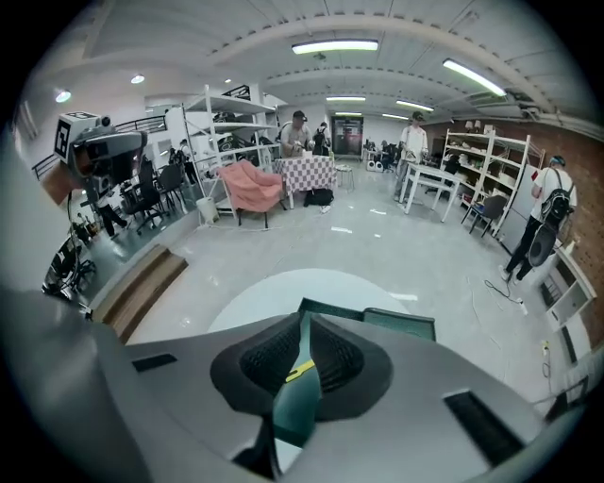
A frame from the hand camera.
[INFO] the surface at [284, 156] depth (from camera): 258 centimeters
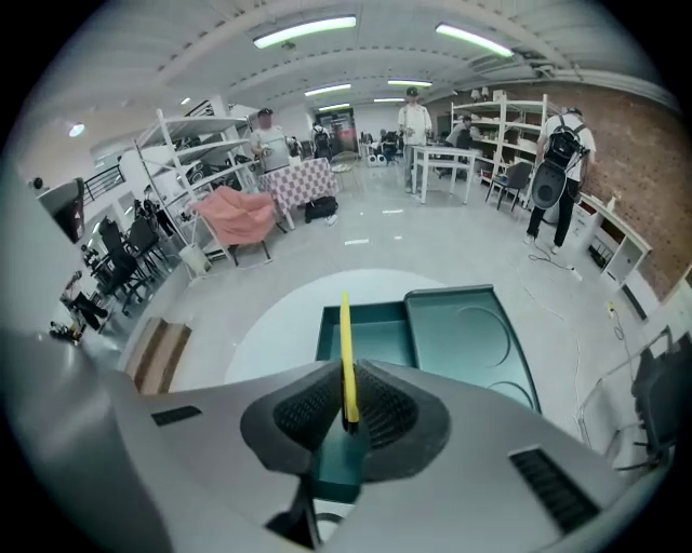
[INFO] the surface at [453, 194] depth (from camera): 269 centimeters
